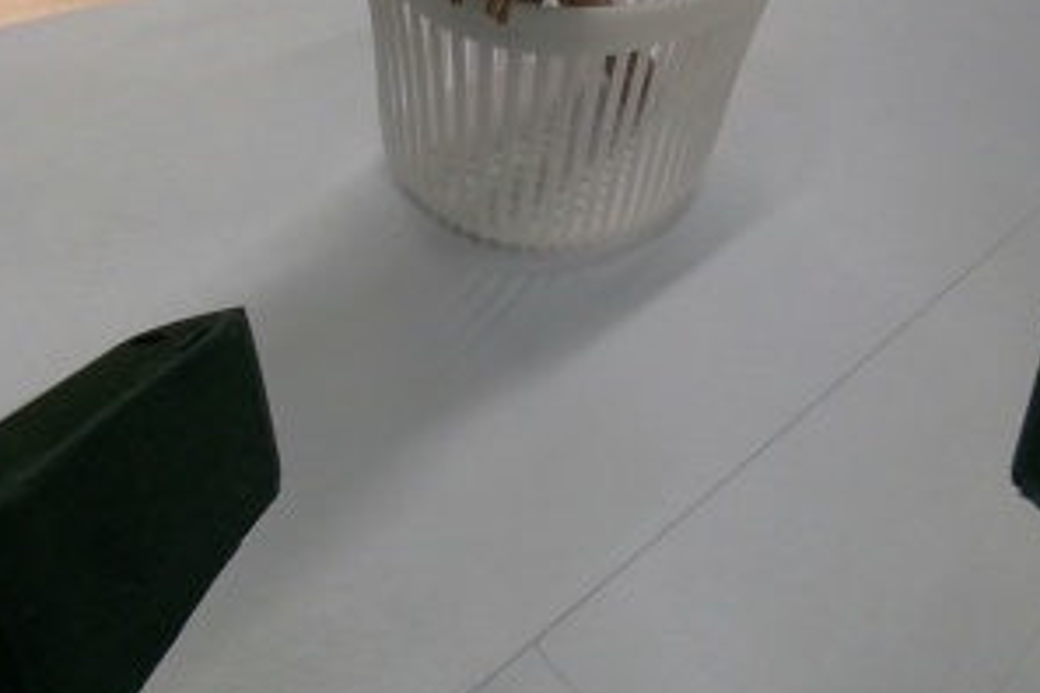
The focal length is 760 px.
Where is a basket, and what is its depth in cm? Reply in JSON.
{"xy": [551, 113], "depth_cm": 21.4}
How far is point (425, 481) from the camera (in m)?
0.21
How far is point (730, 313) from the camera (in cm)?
26.9
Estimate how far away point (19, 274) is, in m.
0.23
